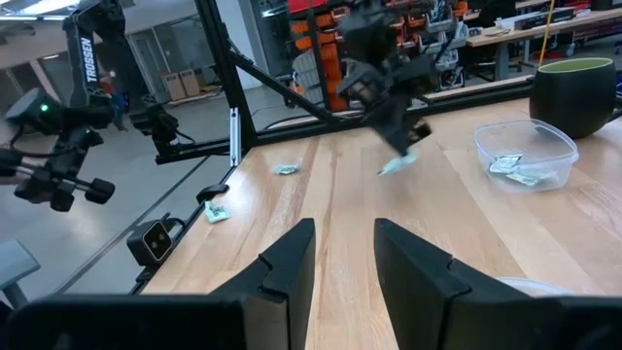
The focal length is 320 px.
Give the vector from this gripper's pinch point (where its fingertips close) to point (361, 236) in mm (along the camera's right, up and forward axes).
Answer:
(49, -55, 272)

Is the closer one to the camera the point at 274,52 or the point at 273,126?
the point at 273,126

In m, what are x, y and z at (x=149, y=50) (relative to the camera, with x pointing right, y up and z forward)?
(-2.283, 1.771, 4.371)

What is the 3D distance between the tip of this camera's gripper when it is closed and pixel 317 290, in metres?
0.233

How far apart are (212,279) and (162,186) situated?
297.9cm

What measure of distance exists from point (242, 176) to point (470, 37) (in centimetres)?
192.1

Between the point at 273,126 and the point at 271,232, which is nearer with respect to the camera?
the point at 271,232

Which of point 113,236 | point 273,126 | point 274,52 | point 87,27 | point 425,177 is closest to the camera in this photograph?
point 425,177

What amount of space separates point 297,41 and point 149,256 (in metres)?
2.252

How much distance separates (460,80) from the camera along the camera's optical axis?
2007mm

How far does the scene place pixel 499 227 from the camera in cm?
34.1

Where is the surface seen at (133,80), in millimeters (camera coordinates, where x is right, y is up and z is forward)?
(-414, 223, 724)

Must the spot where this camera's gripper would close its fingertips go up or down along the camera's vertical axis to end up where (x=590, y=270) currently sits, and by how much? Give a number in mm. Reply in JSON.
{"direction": "down", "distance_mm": 63}

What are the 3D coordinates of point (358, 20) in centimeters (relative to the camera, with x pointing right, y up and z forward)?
(6.3, 21.2, 42.6)

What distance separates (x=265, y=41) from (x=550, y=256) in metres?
4.762

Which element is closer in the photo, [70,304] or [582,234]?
[70,304]

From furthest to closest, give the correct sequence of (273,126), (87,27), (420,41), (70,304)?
1. (420,41)
2. (273,126)
3. (87,27)
4. (70,304)

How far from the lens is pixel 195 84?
14.923ft

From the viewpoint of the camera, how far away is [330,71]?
2.371m

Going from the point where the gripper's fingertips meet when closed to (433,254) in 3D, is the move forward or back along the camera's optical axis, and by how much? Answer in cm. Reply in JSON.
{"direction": "back", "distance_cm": 3.3}

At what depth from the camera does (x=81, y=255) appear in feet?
7.320

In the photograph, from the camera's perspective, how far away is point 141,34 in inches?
169.36

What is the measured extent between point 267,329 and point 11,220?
4293 mm

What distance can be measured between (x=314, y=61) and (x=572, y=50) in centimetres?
262.6

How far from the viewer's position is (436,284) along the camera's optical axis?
0.207 feet

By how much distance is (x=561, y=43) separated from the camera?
3.008 metres

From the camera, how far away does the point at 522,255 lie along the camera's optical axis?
0.982ft
